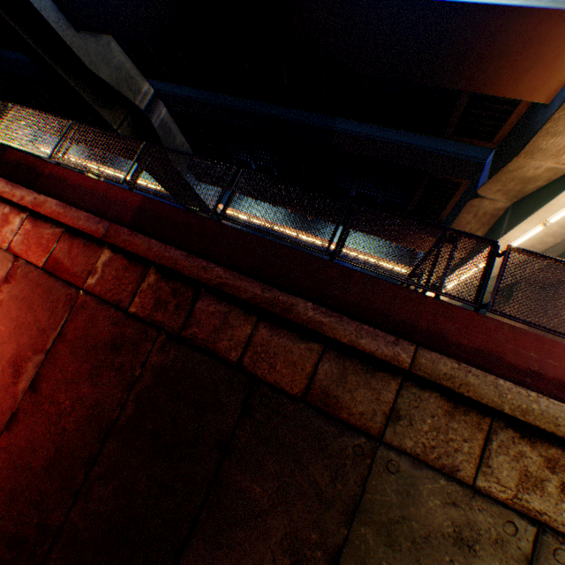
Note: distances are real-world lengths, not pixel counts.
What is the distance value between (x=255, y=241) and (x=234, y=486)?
4046 millimetres

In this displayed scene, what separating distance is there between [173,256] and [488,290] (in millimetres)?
19163

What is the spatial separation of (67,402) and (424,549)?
239 inches

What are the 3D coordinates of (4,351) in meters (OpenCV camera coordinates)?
(-5.59, 1.40, 5.69)

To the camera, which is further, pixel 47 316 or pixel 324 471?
pixel 47 316

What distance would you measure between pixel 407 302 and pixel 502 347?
145 centimetres

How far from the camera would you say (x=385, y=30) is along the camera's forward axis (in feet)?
24.3

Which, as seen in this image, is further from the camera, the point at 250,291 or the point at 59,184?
the point at 59,184

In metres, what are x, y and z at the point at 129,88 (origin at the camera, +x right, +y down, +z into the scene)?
(-8.18, -10.35, 15.09)

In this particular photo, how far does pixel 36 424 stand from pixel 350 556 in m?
5.67

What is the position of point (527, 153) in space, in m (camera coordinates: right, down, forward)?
(6.96, -3.67, 8.02)

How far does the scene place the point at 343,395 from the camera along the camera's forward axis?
426 centimetres

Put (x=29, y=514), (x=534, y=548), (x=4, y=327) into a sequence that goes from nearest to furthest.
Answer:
(x=534, y=548), (x=29, y=514), (x=4, y=327)

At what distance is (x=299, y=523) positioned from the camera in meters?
3.99

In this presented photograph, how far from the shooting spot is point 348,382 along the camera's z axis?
4.29 m

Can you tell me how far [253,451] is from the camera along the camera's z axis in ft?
14.2

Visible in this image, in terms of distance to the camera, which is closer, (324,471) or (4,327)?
(324,471)

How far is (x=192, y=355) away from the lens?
16.1 feet

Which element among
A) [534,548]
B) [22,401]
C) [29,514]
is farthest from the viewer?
[22,401]

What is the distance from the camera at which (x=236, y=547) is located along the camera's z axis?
4082 millimetres

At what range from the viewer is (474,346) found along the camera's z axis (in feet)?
14.0

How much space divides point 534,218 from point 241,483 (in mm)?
11550

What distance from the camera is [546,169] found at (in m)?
8.35
